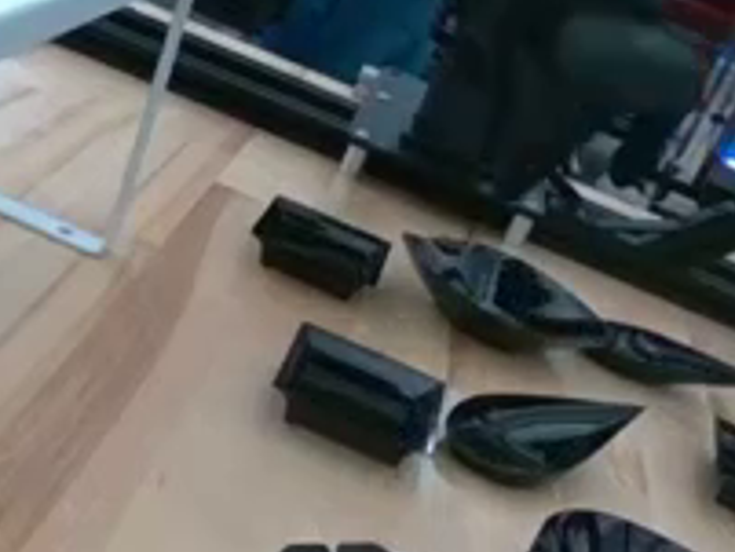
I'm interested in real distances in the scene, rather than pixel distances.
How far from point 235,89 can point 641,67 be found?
1.118 ft

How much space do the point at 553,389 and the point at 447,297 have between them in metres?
0.070

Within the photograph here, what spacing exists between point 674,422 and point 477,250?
13.5 centimetres

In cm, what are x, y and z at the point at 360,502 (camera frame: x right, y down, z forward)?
(-0.3, 8.1, 41.9)

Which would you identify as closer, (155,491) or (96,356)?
(155,491)

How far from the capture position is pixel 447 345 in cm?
57.1

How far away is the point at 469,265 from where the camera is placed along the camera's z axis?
2.050 feet

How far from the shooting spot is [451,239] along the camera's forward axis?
652 millimetres

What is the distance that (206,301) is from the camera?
51.4 cm

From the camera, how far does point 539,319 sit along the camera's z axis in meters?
0.605

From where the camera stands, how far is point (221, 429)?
425 millimetres

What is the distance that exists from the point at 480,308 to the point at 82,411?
0.244m

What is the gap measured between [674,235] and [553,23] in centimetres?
27.9

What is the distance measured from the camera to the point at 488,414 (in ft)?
1.596

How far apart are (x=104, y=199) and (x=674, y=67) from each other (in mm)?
261

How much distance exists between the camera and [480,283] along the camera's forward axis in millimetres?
611

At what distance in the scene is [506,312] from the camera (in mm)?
593

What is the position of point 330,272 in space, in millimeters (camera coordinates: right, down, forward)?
(-19, -1, 573)

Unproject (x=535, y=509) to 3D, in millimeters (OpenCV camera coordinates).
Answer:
(64, 92, 464)
